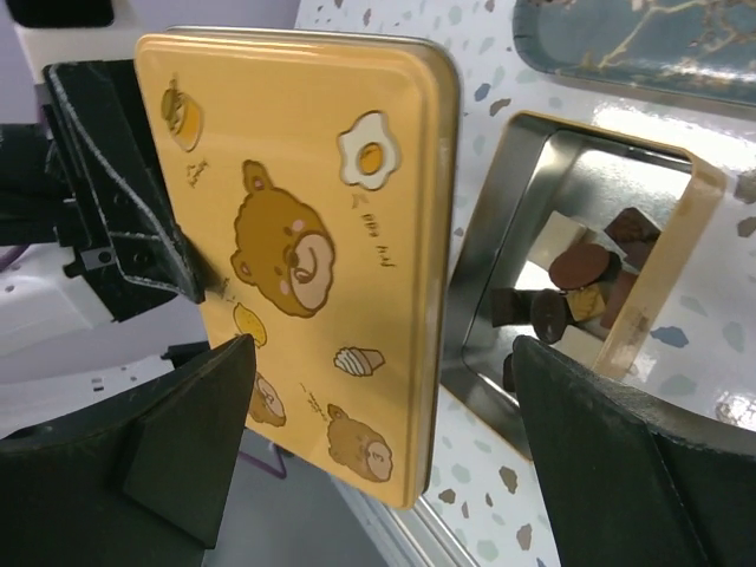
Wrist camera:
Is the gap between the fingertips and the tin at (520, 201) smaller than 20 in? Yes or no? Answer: yes
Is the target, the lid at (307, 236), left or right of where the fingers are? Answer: left
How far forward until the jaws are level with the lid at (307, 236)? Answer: around 1.1 in
